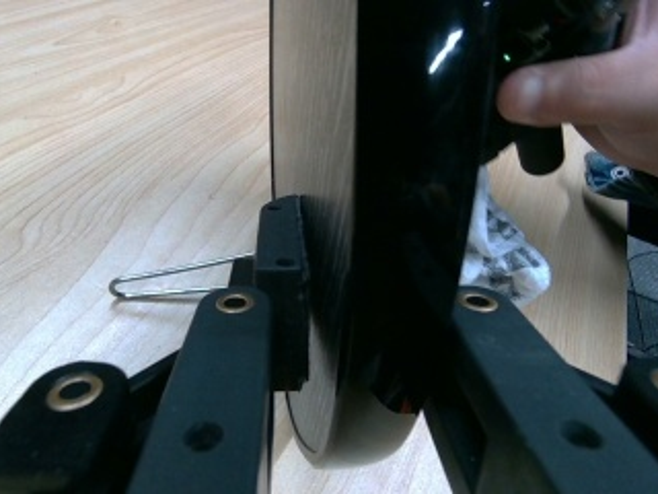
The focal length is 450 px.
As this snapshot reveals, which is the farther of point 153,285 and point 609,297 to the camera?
point 609,297

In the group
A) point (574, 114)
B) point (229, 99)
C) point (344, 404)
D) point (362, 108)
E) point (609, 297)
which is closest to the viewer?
point (362, 108)

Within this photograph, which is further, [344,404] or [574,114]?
[574,114]

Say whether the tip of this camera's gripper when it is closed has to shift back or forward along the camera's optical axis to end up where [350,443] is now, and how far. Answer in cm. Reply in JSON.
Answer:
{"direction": "back", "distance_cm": 2.6}

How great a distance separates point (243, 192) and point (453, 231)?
0.677 ft

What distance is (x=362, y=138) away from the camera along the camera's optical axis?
5.7 centimetres

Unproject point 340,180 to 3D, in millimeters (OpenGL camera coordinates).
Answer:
(2, 10, -67)

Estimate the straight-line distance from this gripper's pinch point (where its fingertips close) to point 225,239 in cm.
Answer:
13.0

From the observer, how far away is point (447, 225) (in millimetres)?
62

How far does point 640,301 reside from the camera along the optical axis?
1.39m

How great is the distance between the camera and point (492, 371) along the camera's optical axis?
6.3 centimetres

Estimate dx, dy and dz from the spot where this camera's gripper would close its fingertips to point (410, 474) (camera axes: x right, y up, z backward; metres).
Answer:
(0.034, -0.092, -0.066)

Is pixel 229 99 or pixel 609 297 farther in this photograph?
pixel 229 99

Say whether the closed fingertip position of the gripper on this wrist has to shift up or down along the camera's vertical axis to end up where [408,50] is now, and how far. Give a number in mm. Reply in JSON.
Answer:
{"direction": "up", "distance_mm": 18}

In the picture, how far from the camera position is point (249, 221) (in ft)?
0.79

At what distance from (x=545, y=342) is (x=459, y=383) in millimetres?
15

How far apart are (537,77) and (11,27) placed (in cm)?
35.1

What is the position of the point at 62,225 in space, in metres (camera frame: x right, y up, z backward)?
(-0.128, 0.010, -0.206)

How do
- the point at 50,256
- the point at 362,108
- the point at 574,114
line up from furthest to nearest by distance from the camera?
1. the point at 50,256
2. the point at 574,114
3. the point at 362,108

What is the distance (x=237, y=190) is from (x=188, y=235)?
0.151 ft

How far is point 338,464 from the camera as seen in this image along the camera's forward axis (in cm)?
8.7

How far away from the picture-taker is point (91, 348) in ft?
0.56

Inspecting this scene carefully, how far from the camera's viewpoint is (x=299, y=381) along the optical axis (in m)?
0.09

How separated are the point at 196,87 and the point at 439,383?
0.979ft

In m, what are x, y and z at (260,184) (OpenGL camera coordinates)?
(-0.041, 0.037, -0.263)

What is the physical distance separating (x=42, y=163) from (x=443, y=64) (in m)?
0.24

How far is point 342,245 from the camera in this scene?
68mm
